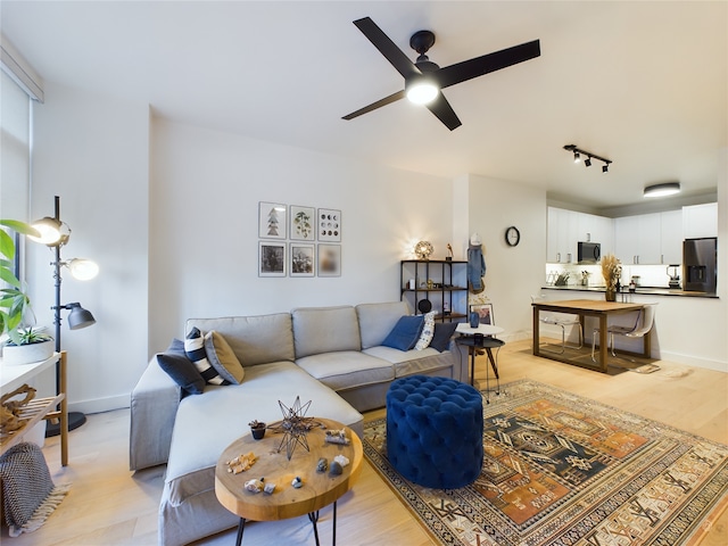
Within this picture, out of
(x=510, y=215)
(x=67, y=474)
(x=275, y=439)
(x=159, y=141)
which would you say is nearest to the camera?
(x=275, y=439)

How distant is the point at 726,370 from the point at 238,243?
6.34 metres

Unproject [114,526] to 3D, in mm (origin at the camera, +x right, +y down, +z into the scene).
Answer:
(-1289, 1306, 1545)

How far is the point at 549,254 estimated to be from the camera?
602 cm

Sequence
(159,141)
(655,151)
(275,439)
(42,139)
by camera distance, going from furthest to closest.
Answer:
(655,151) → (159,141) → (42,139) → (275,439)

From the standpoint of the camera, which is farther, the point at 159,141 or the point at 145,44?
the point at 159,141

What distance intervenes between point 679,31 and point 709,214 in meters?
5.49

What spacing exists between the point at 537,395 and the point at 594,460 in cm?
107

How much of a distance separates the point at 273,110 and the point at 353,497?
3.22 m

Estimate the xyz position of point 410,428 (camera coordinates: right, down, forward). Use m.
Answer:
(0.29, 0.96, 1.85)

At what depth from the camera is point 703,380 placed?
3.59 m

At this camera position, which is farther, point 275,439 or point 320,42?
point 320,42

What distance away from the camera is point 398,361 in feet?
9.57

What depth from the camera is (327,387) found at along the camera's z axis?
2.41 metres

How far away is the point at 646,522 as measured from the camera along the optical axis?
1.58m

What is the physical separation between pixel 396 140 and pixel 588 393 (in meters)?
3.55

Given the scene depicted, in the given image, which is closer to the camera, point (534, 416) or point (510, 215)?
point (534, 416)

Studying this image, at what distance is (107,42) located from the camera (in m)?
2.05

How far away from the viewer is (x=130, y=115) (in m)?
2.81

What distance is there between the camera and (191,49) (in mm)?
2094

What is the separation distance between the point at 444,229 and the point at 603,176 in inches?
109

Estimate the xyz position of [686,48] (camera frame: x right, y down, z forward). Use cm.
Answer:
(222, -155, 206)

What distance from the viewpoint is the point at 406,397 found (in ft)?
6.72
